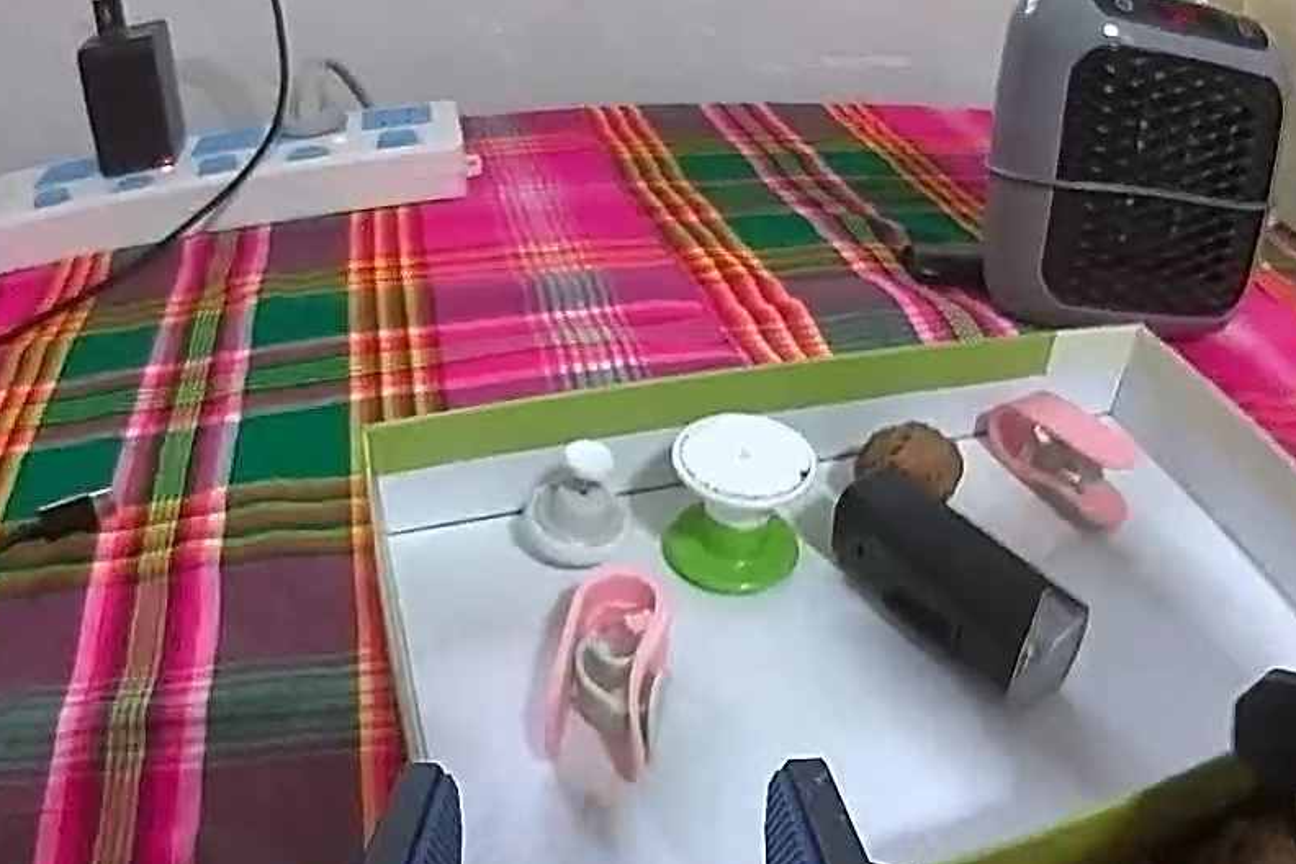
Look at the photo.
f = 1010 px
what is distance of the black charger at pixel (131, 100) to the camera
About 38.3 cm
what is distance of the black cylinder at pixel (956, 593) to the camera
About 21.4 cm
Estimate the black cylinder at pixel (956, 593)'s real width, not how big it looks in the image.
About 3.0 cm
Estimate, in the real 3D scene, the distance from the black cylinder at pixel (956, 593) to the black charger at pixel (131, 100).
About 39.4 cm
